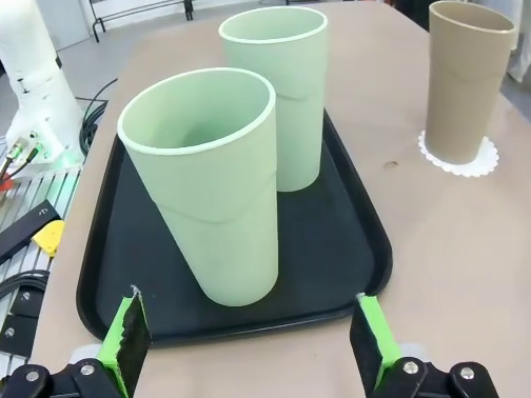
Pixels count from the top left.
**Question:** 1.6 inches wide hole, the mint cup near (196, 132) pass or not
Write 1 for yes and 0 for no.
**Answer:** 0

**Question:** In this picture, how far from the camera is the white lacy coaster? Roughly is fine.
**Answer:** 14 inches

